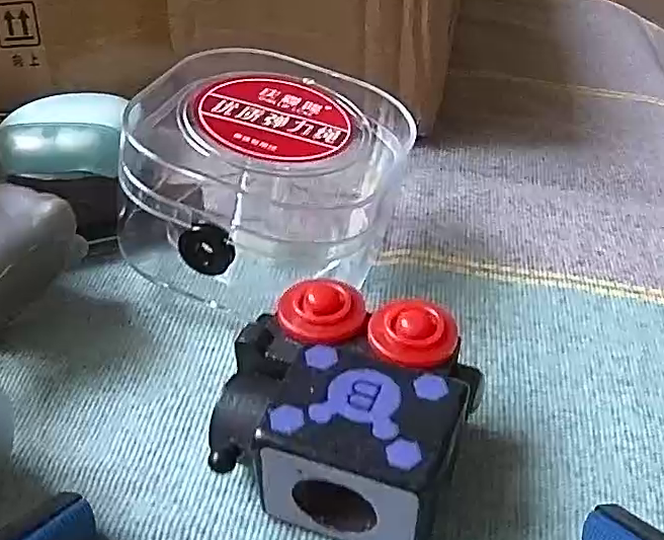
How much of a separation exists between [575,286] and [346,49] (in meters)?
0.114

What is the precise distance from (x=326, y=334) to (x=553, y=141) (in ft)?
0.567

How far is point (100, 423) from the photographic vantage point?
17.3 cm

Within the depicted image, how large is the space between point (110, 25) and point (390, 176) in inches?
5.63

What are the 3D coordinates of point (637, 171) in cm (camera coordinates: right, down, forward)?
(11.8, -4.0, 27.4)

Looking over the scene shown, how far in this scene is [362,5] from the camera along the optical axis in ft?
0.813

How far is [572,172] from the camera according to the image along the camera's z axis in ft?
0.883

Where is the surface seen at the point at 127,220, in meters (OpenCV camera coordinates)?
(-0.054, -0.014, 0.195)

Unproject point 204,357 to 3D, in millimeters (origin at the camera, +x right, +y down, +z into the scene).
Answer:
(-33, 22, 192)

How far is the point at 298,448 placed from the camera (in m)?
0.135

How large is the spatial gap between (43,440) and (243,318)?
0.209 ft

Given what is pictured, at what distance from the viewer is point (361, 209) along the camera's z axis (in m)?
0.181

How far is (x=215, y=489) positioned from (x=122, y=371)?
0.151 feet

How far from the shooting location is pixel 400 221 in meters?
0.241

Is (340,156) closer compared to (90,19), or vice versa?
(340,156)

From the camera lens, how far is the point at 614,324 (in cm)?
20.5

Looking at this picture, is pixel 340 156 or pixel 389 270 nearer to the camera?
pixel 340 156

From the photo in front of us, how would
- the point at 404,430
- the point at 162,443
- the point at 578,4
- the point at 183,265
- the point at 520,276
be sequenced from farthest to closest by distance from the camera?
the point at 578,4
the point at 520,276
the point at 183,265
the point at 162,443
the point at 404,430

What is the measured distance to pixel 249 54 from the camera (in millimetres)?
226

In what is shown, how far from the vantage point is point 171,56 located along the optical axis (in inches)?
10.67

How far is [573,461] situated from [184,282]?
10.7 centimetres

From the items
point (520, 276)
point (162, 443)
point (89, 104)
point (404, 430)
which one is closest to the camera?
point (404, 430)

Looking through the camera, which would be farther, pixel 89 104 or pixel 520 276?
pixel 89 104
